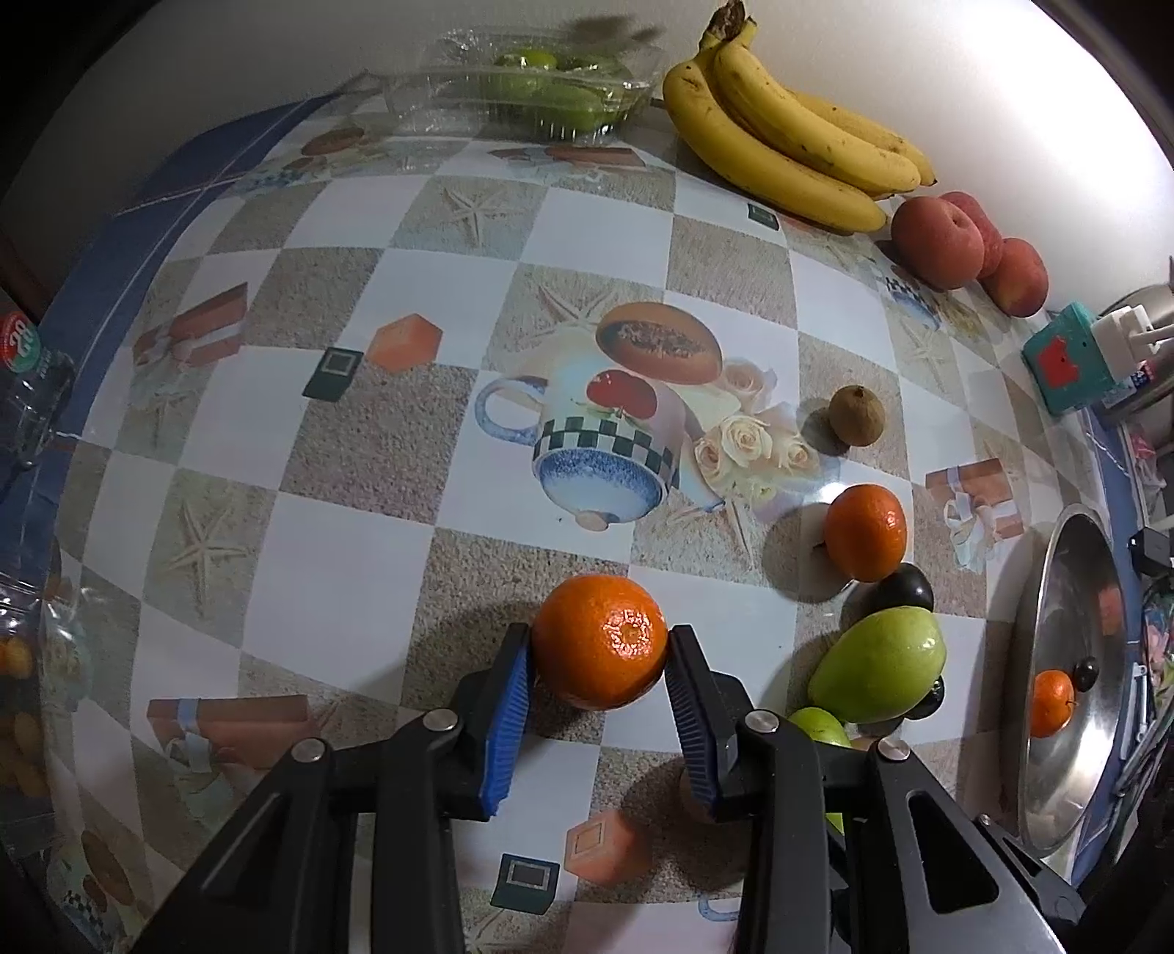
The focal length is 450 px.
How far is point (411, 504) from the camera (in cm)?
14.5
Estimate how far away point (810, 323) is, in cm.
19.0
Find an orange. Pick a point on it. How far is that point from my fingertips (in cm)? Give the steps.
Where the fingertips would meet: at (593, 634), depth ≈ 13.1 cm
Orange: at (596, 634), depth ≈ 10.5 cm
Ahead = object depth - fingertip depth = 10.5 - 13.1 = -2.6 cm
Right of the fingertips ≈ 0.1 cm
Down from the fingertips ≈ -0.7 cm
Total distance = √(ahead² + right² + down²) = √((-2.6)² + 0.1² + (-0.7)²) = 2.7 cm
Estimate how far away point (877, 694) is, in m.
0.118
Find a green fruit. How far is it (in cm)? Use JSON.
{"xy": [882, 667], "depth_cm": 11.9}
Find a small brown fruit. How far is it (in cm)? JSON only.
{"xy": [853, 412], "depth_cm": 15.9}
